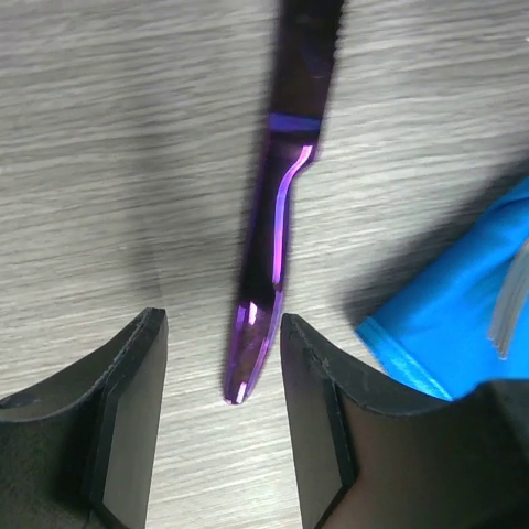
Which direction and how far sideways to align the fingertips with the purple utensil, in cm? Probably 2.6 centimetres right.
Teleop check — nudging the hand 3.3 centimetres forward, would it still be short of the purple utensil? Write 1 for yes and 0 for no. 1
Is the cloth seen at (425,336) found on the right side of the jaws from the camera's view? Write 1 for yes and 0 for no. 1
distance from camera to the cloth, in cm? Close to 15.3 centimetres.
